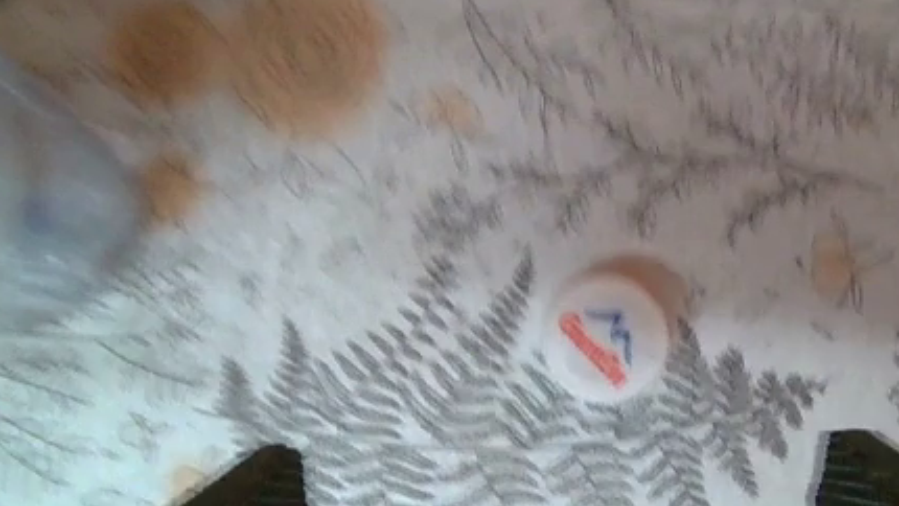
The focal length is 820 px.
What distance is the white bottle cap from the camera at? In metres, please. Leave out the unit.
0.198
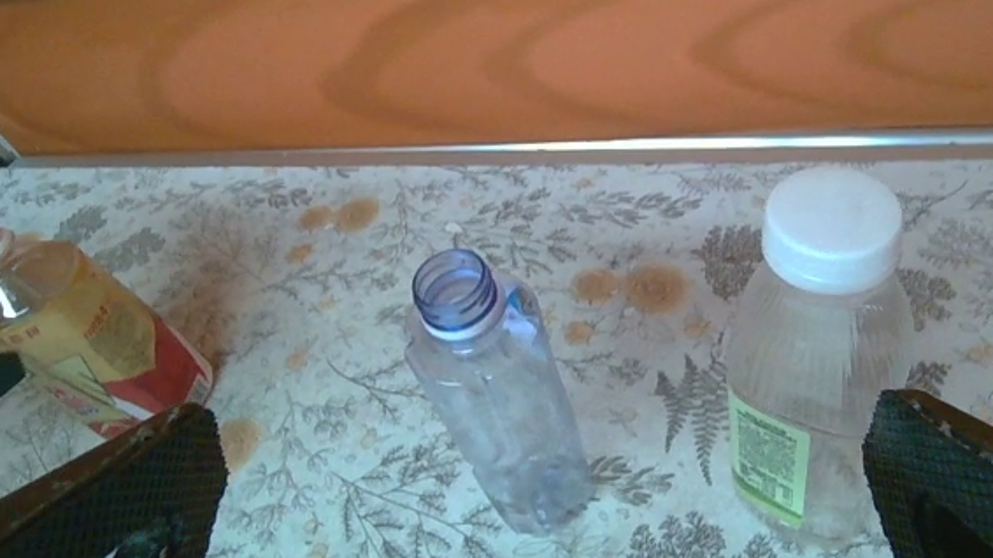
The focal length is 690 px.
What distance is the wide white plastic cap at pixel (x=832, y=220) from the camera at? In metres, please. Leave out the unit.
0.202
